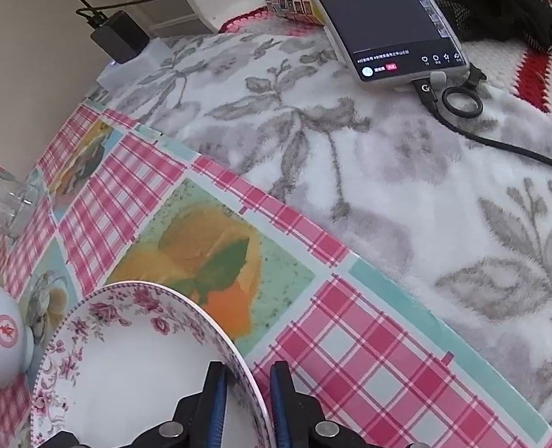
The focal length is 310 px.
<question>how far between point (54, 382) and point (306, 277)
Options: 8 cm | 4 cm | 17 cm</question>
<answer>17 cm</answer>
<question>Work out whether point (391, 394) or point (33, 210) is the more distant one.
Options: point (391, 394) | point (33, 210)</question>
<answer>point (33, 210)</answer>
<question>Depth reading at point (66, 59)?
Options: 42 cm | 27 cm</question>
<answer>42 cm</answer>
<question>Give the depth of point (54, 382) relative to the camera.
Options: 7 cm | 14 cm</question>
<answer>14 cm</answer>
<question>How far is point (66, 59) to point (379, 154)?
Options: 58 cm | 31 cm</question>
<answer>58 cm</answer>
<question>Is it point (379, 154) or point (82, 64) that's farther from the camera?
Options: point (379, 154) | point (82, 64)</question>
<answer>point (82, 64)</answer>
